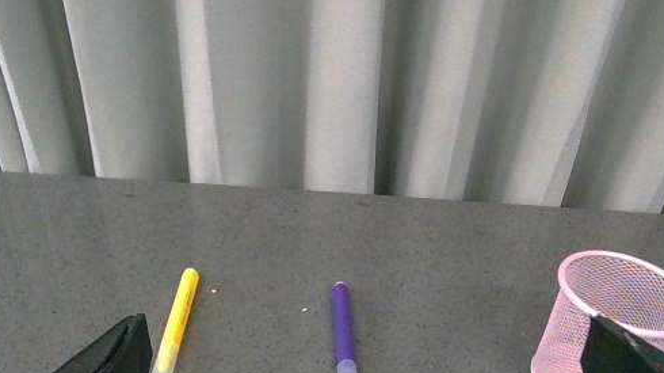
- For alignment with the cup seen at (564, 349), would you move the gripper left or right? Answer in JSON.
- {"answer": "right"}
- In the camera on the hand, the purple pen seen at (343, 343) is how much up or down from the gripper center line, in millimeters? Answer in JSON. Positive means down.
- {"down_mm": 230}
